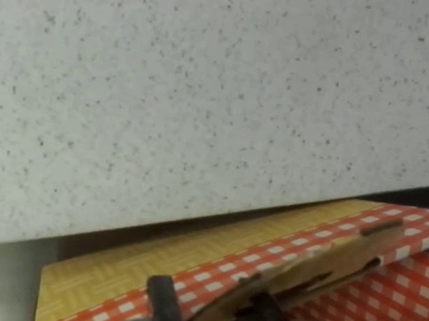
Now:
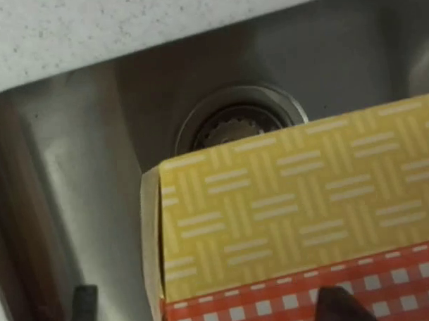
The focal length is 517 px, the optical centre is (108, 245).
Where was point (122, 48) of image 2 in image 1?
out of view
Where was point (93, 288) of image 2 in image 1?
on the gripper
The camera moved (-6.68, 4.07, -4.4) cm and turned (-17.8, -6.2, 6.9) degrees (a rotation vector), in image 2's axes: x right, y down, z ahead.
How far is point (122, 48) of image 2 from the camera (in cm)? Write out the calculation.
In image 1: out of view, so can't triangulate
Depth by eye ≈ 26.0 cm
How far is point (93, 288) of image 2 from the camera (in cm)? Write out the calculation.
In image 1: it moves with the camera, so can't triangulate
Depth by eye ≈ 15.3 cm
